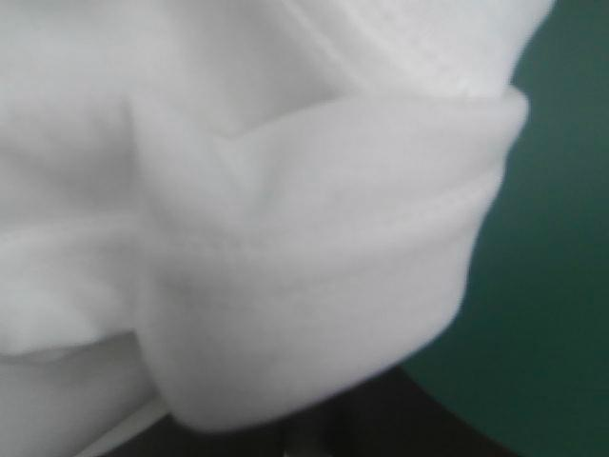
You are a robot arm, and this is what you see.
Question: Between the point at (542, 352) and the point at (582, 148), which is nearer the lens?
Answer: point at (582, 148)

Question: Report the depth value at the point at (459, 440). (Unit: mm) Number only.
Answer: 63

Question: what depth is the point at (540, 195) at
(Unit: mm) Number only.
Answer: 137

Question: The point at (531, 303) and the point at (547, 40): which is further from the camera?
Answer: point at (531, 303)

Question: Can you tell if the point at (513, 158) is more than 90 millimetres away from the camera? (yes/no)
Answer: yes

